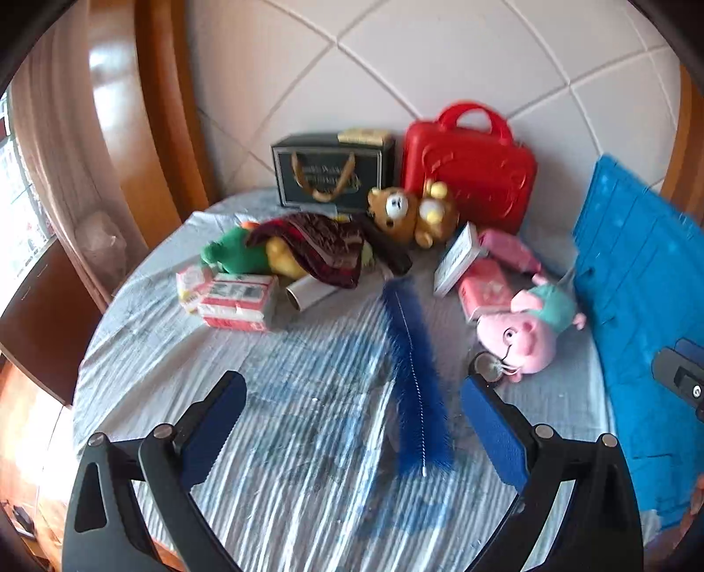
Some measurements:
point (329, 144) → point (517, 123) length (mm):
450
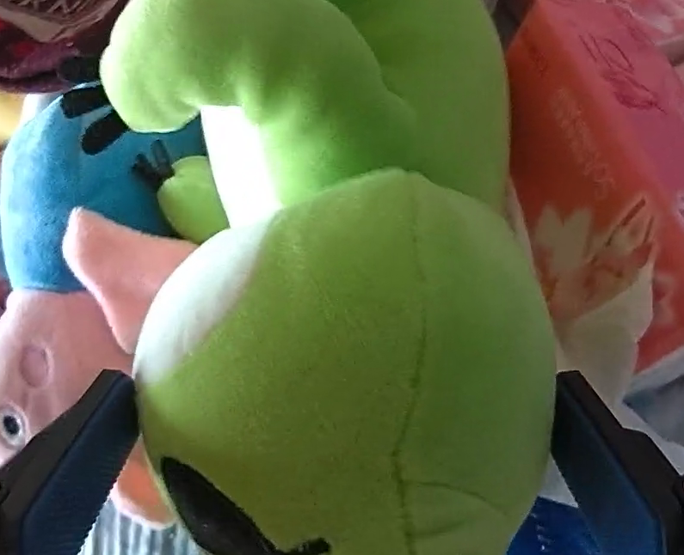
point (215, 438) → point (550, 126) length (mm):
121
